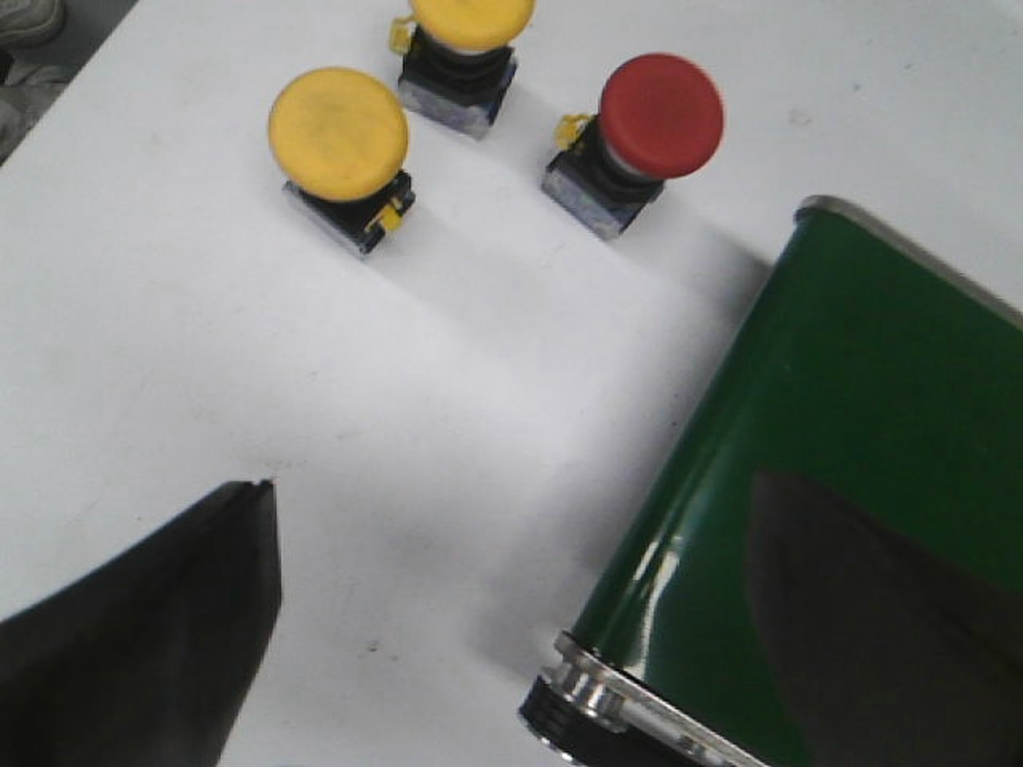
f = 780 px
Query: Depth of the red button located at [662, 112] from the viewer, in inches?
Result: Around 9.1 in.
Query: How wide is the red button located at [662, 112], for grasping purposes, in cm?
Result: Around 3.7 cm.
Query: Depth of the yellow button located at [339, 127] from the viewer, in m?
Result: Around 0.218 m.
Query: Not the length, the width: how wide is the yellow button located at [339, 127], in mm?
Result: Around 37 mm.
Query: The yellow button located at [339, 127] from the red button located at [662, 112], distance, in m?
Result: Around 0.093 m.
